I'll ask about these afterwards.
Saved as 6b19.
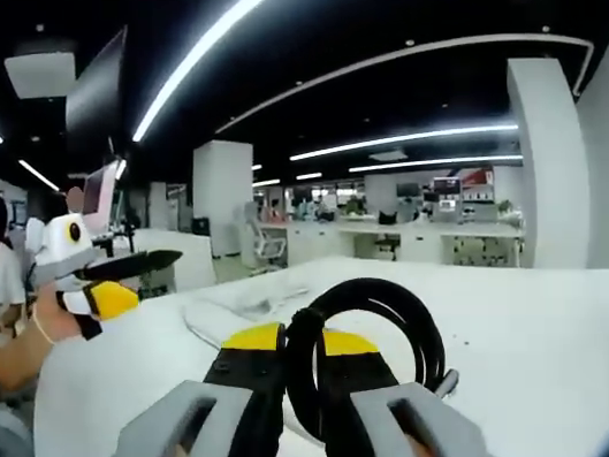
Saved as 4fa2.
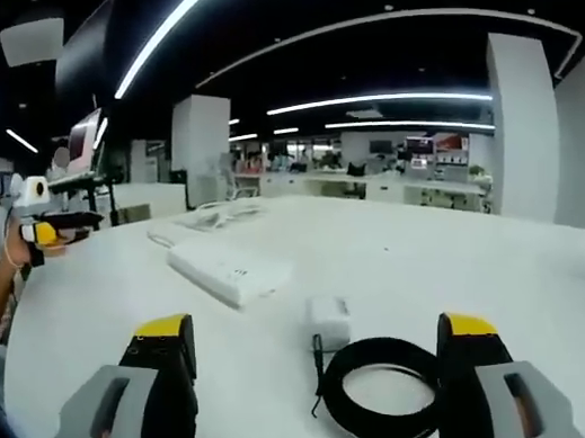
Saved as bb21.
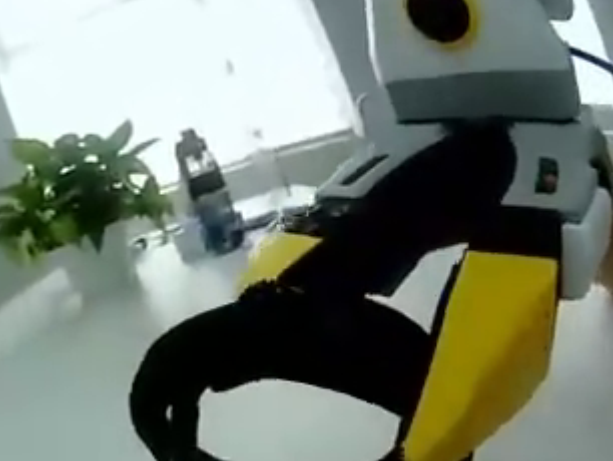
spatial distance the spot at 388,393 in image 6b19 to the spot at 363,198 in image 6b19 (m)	5.13
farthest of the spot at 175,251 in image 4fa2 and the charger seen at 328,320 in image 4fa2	spot at 175,251 in image 4fa2
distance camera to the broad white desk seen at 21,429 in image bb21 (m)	0.30
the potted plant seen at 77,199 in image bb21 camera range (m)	0.68
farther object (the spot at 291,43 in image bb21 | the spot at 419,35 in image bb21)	spot at 291,43 in image bb21
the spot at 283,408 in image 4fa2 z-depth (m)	0.12
